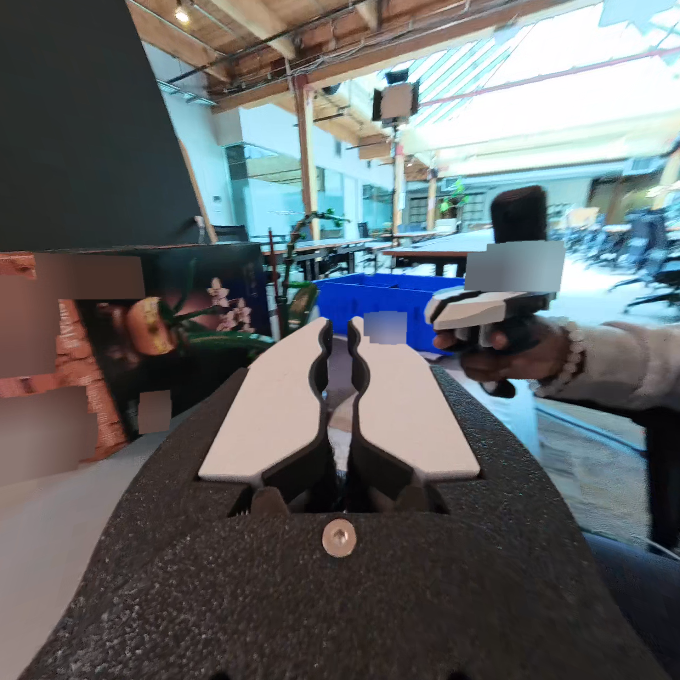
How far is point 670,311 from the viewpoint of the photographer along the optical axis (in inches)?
112.22

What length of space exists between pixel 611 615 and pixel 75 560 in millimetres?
281

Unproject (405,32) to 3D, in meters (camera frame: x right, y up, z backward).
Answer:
(0.750, 3.526, -3.275)

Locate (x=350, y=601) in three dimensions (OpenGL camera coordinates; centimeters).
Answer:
(0.2, -3.9, -4.3)

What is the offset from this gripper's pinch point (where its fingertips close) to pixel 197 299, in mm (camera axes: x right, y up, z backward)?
(-171, 40, -196)

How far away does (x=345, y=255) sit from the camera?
13.962 ft

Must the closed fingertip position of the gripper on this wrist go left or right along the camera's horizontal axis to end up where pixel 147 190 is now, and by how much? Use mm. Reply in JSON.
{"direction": "left", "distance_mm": 273}

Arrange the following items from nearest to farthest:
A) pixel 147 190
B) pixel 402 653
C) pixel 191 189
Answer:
pixel 402 653, pixel 147 190, pixel 191 189

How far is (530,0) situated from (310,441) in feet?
15.643

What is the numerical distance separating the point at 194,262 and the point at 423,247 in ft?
6.393

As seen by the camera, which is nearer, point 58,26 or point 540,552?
point 540,552

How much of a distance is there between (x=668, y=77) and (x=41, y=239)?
711.5cm

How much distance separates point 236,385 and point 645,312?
4.198 m

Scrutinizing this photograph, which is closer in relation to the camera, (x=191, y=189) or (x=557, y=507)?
(x=557, y=507)

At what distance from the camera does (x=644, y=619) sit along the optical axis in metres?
0.240

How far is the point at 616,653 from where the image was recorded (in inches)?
1.59

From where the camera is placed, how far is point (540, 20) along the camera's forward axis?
2925mm

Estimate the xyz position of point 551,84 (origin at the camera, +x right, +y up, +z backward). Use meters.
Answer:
(3.281, 3.963, -4.431)

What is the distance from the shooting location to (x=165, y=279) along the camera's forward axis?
30.5cm

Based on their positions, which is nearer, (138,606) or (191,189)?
(138,606)

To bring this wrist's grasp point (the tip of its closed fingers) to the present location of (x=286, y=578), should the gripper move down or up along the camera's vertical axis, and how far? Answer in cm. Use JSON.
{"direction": "down", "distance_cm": 4.7}

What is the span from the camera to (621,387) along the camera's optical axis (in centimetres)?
28.4

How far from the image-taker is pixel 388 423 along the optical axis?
0.075 m

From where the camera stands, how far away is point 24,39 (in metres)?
0.311

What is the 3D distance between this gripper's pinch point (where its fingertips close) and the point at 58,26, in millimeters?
528

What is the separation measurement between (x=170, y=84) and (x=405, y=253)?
15.595ft

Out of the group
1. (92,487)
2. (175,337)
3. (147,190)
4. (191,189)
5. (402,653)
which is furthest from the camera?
(191,189)
